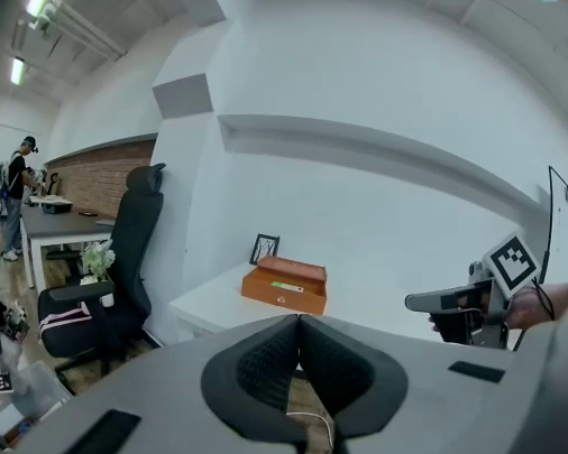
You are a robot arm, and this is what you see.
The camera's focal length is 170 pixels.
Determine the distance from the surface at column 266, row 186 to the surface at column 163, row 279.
Around 0.921 metres, point to point.
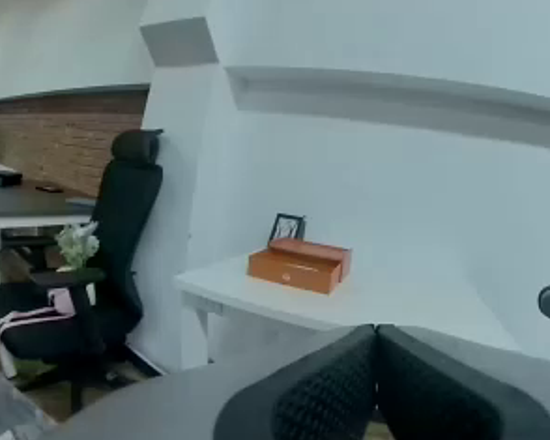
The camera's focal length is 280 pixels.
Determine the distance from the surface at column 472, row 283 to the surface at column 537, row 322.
Around 0.407 metres, point to point.
